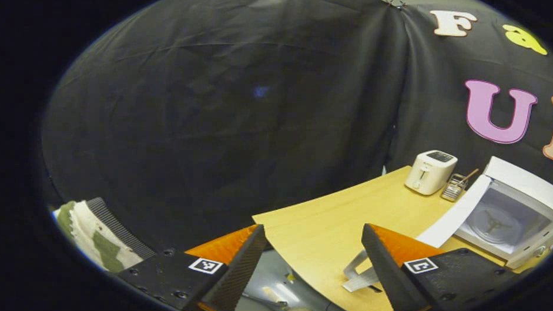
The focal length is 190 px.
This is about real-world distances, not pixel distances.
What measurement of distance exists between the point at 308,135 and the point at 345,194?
0.870 ft

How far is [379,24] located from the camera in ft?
1.670

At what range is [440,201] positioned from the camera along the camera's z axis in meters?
0.442

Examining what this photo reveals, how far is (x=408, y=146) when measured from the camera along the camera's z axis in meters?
0.706

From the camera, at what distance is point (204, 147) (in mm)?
563

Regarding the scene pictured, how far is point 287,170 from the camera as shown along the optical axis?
68.9 centimetres

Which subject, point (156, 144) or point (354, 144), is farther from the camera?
point (354, 144)

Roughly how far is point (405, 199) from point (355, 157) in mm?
330

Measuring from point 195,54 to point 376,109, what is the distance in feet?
2.365

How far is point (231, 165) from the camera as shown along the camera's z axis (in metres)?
0.616

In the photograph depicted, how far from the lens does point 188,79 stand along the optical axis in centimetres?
46.4

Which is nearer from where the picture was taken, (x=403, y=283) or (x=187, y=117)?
(x=403, y=283)

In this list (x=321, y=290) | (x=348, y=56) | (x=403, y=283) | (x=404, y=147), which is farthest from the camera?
(x=404, y=147)

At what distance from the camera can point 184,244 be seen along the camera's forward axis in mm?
694

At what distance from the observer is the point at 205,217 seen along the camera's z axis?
26.35 inches

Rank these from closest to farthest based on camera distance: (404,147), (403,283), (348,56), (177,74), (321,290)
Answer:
(403,283) → (321,290) → (177,74) → (348,56) → (404,147)

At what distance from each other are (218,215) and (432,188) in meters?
0.794

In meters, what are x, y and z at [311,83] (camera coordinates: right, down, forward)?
(0.106, -0.273, 0.578)

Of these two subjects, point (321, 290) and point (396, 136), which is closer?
point (321, 290)

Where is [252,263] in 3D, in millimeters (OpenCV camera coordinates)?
(-21, 83, 110)

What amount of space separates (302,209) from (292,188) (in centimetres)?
24.5

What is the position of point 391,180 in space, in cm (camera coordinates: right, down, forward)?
(43.5, 10.9, 61.3)

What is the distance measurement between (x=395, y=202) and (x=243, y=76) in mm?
643
